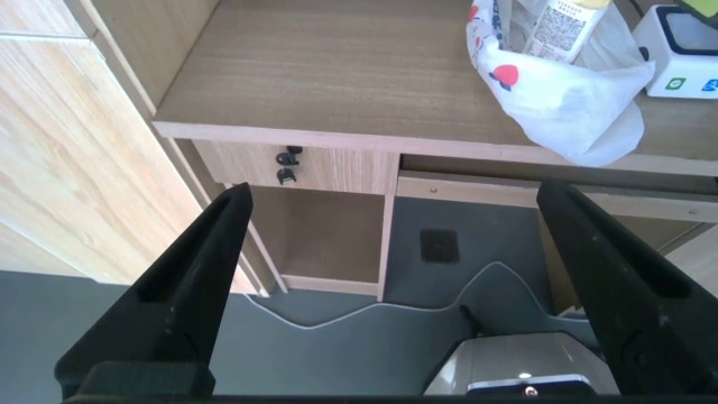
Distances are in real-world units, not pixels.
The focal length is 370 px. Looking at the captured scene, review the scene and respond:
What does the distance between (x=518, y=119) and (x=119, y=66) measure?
0.46 metres

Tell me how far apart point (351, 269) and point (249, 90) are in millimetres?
608

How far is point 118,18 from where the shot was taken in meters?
0.41

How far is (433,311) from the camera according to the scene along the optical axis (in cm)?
107.0

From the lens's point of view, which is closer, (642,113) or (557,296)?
(642,113)

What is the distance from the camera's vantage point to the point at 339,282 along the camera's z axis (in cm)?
100.1

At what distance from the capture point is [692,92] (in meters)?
0.49

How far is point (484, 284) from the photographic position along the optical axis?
1111 millimetres

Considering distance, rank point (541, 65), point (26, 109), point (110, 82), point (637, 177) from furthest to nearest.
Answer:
point (637, 177) → point (26, 109) → point (110, 82) → point (541, 65)

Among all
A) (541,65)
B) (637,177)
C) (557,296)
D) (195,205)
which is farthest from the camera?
(557,296)

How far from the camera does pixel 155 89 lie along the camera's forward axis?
18.92 inches

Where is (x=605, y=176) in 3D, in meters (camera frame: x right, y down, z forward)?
(0.361, -0.052, 0.544)

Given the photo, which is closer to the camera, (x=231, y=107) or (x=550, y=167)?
(x=231, y=107)

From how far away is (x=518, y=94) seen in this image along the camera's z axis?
40.5 centimetres

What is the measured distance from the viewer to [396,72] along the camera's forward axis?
20.77 inches

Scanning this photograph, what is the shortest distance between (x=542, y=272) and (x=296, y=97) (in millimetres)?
964

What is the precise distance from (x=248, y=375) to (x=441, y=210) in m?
0.77

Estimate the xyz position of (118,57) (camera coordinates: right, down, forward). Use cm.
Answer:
(-27.5, -17.7, 42.0)

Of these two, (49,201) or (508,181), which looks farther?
(49,201)

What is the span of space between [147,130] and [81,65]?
102 millimetres

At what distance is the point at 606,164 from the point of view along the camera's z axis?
1.511 ft

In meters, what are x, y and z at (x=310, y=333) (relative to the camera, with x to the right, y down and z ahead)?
(-0.136, 0.340, 1.039)

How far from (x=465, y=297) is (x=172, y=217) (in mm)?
807
